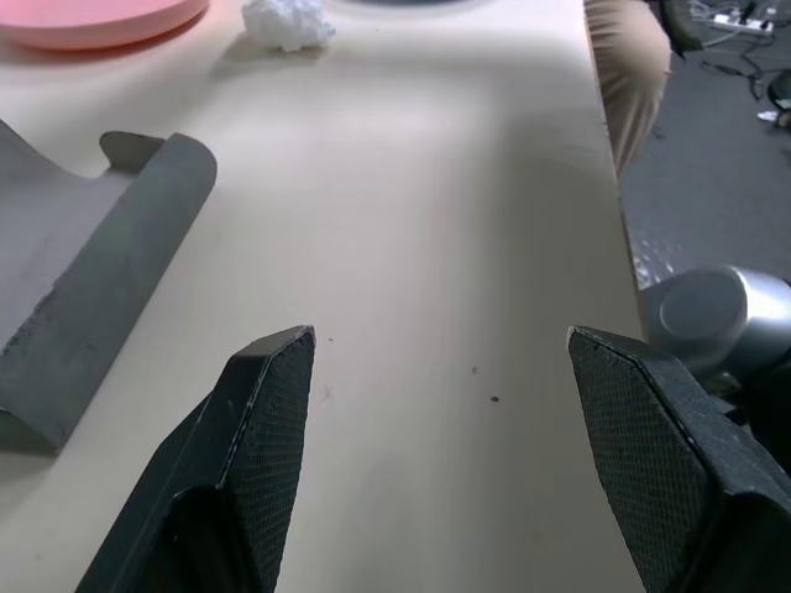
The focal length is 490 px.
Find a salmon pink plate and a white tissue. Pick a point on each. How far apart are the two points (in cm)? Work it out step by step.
Salmon pink plate: pixel (97, 30), depth ≈ 35.4 cm
White tissue: pixel (289, 25), depth ≈ 34.7 cm
Offset in the image plane ≈ 14.3 cm
Depth offset = 35.4 − 34.7 = 0.7 cm
Distance = √(offset in the image plane² + depth offset²) = √(14.3² + 0.7²) = 14.3 cm
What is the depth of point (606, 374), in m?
0.087
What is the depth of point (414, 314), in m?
0.199
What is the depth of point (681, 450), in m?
0.063
